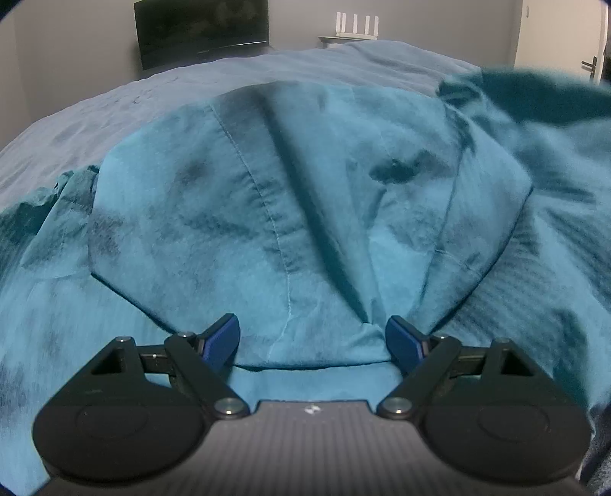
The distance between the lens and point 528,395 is 52 millimetres.
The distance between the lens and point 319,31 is 1360 millimetres.
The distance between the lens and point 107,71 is 1153 millimetres.
